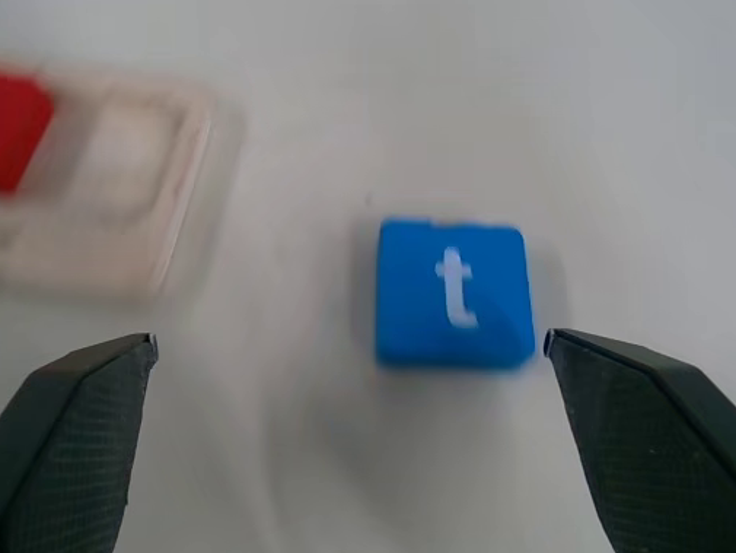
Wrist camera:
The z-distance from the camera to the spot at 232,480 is 11.1 centimetres.
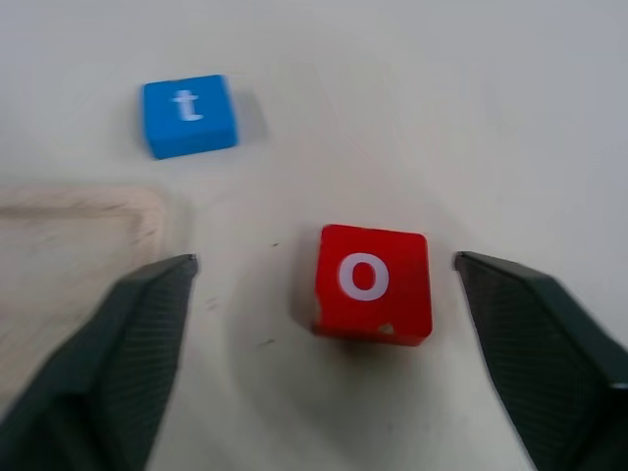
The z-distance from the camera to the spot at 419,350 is 10.7 centimetres.
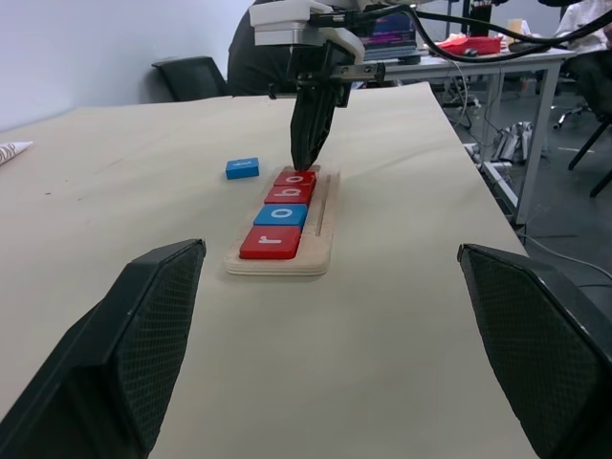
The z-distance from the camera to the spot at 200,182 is 38.2 centimetres.
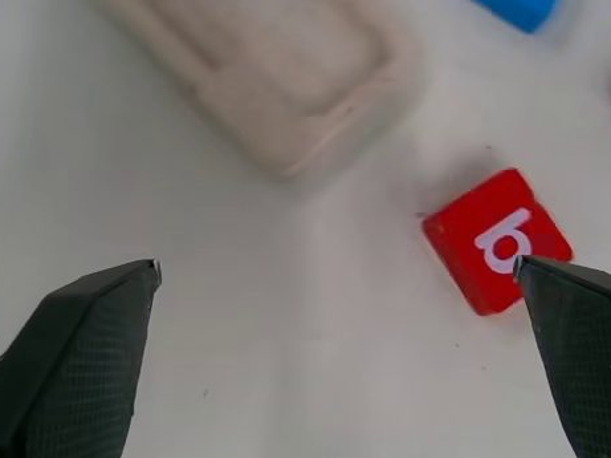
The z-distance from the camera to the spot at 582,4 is 18.8 centimetres.
